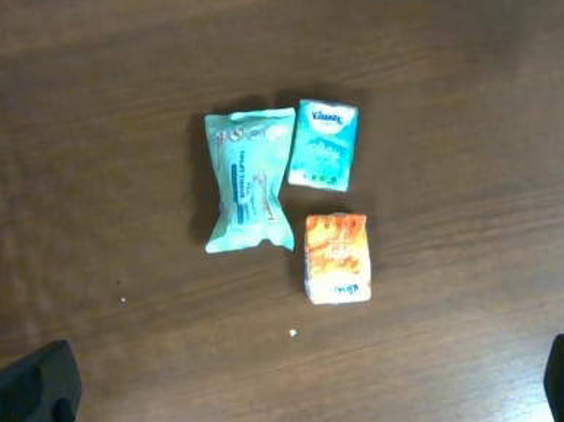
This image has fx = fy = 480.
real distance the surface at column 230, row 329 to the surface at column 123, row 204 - 14.8 centimeters.
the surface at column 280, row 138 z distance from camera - 40.1 centimeters.
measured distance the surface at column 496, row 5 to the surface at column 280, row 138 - 25.8 centimeters.
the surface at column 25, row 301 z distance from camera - 43.1 centimeters.
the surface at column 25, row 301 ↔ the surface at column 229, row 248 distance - 18.8 centimeters.
